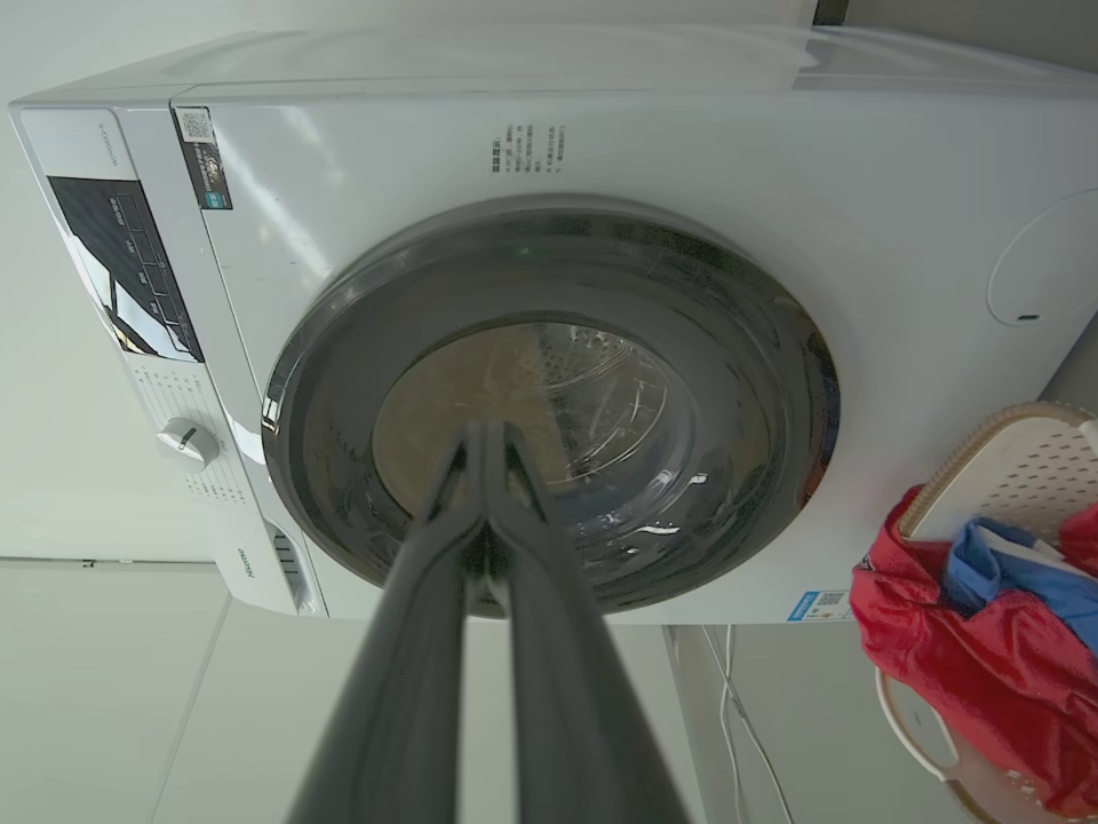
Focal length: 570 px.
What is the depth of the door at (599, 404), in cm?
44.8
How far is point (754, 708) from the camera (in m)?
1.131
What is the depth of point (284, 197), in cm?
38.7
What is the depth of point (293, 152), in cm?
36.8
